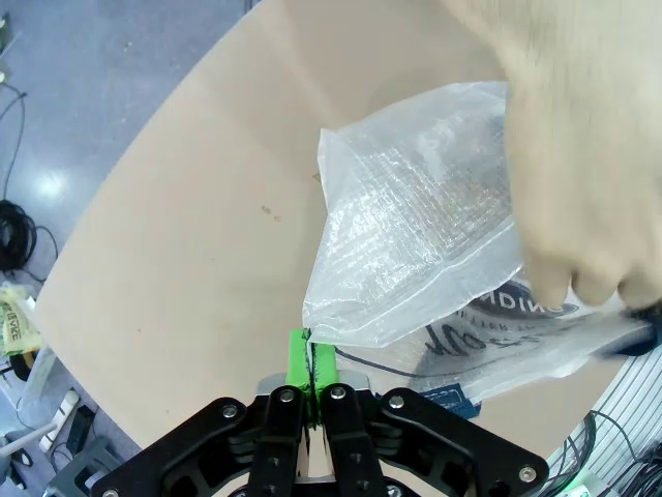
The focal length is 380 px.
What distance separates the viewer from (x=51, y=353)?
1.282 m

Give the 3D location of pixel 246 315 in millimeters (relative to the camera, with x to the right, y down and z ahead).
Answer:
(-83, 61, 358)

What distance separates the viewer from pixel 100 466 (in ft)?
4.388

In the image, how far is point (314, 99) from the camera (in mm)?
349

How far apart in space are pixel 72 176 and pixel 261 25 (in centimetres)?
140.1

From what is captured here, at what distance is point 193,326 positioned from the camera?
1.187 ft

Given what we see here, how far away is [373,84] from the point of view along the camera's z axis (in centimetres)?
34.5

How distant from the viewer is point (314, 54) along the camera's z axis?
0.348m

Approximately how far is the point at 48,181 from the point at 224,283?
154.9 cm

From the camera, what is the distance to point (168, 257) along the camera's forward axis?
1.187 feet

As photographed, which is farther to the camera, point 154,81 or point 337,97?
point 154,81

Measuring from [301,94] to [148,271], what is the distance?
0.241 metres

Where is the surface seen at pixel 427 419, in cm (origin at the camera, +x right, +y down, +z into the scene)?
(2.6, 4.4, 9.1)

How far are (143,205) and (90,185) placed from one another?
4.073ft

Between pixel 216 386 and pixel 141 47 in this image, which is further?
pixel 141 47

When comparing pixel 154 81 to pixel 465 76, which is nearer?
pixel 465 76

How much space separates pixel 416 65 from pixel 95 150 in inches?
56.68

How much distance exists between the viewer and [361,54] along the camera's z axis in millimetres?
345

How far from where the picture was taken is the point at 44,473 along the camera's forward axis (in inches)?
54.13

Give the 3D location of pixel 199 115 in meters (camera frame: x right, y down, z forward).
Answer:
(-0.137, -0.143, 0.356)

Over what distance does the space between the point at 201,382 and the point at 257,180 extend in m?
0.216
